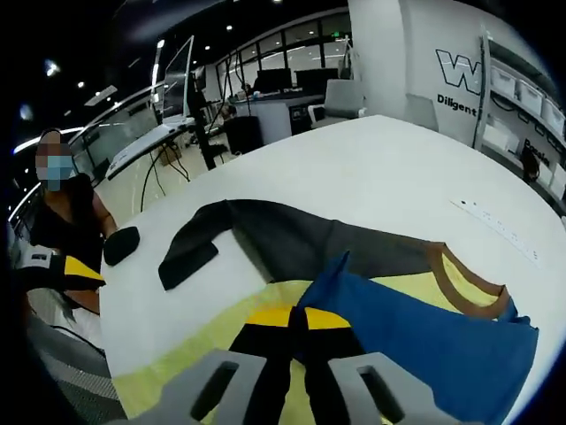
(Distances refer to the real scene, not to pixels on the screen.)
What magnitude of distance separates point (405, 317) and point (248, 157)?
448 millimetres

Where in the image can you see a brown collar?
(469, 282)

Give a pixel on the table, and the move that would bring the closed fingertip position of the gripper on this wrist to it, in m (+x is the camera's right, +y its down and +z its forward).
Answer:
(354, 159), offset (0.119, -0.189, 0.243)

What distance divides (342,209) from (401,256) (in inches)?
4.15

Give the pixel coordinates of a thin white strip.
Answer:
(495, 228)

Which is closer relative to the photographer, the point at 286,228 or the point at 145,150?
the point at 286,228

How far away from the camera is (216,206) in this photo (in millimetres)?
252

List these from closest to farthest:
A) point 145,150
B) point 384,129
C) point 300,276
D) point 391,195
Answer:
1. point 300,276
2. point 391,195
3. point 145,150
4. point 384,129

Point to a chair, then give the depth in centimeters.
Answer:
(340, 93), 167.1 centimeters

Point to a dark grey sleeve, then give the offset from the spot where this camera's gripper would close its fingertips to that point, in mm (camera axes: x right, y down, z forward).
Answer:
(265, 239), offset (-41, -37, 69)

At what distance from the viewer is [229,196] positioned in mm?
311

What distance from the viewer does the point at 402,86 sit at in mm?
1407

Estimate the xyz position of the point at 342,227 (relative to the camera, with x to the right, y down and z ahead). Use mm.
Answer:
(60, 7, 223)

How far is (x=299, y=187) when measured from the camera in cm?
30.6

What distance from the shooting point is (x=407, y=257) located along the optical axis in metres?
0.178

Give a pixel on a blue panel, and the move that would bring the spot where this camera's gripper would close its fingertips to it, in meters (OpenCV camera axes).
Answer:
(425, 351), offset (0.099, 0.052, -0.030)

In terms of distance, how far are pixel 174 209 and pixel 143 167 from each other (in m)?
4.576

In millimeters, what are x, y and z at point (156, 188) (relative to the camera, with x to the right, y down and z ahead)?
(-2066, -512, 2222)

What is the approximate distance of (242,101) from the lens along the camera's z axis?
2.069 metres

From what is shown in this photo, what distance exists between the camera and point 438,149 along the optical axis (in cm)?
43.2

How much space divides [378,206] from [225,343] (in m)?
0.254

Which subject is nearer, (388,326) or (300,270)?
(388,326)

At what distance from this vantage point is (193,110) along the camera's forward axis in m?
0.456
